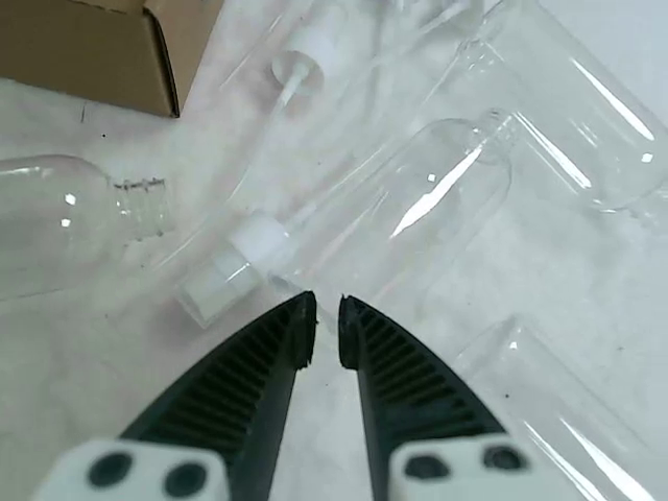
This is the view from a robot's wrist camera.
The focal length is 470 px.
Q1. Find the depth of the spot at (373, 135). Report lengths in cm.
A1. approx. 20.9 cm

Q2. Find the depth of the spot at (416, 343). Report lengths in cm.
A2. approx. 11.5 cm

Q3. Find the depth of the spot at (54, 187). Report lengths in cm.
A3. approx. 17.7 cm

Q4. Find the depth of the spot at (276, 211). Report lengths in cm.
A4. approx. 18.8 cm

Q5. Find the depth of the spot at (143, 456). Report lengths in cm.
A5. approx. 7.3 cm

